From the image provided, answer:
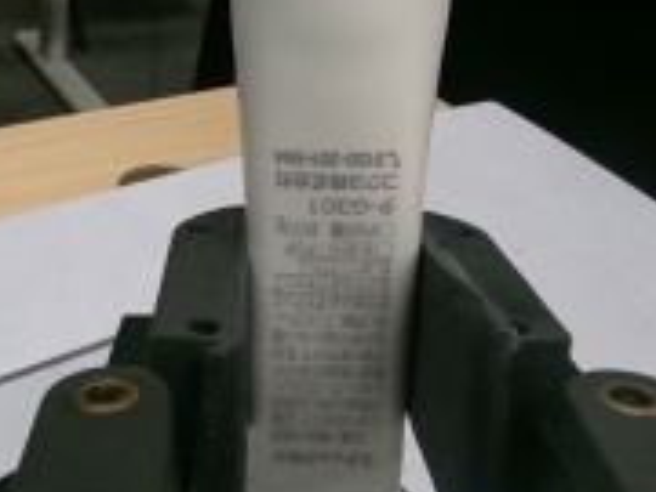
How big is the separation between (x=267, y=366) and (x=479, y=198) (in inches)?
13.76

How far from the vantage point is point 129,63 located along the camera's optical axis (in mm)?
1834

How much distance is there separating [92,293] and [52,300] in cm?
1.6

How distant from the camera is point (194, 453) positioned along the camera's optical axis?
3.06 inches

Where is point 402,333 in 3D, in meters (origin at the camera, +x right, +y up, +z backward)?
(0.009, -0.011, -0.096)

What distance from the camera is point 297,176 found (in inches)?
3.42

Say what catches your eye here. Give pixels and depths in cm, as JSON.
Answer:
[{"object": "printed tube", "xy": [337, 111], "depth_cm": 8.3}]

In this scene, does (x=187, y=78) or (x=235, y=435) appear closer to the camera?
(x=235, y=435)

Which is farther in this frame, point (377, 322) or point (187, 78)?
point (187, 78)

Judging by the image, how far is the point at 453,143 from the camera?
476 mm

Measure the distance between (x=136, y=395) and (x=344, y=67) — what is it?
3.8cm

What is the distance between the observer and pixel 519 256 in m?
0.398

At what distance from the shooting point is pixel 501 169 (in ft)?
1.527

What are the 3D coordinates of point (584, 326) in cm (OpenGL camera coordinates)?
(11.6, -3.7, -36.7)

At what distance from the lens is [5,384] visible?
139mm

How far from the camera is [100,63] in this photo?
5.898ft

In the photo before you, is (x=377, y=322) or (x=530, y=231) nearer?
(x=377, y=322)

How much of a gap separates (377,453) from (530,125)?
0.455 meters
